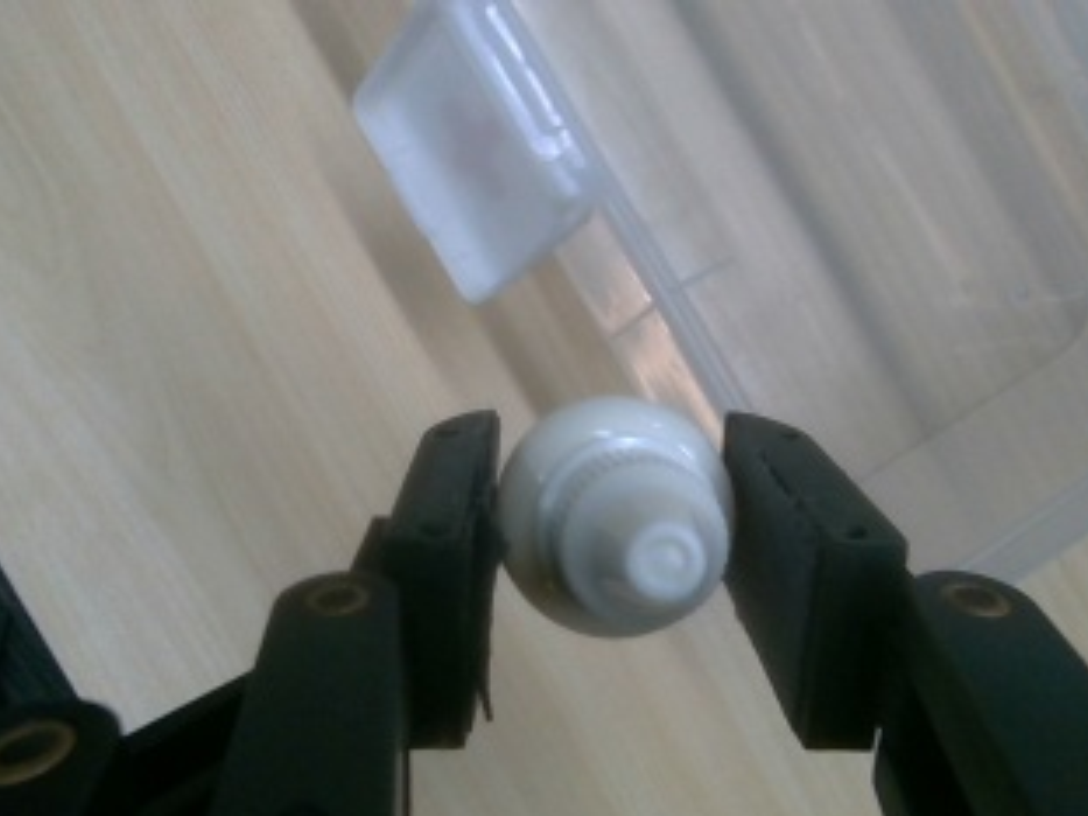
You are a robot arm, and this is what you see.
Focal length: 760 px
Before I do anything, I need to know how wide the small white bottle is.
approximately 26 millimetres
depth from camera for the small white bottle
approximately 81 millimetres
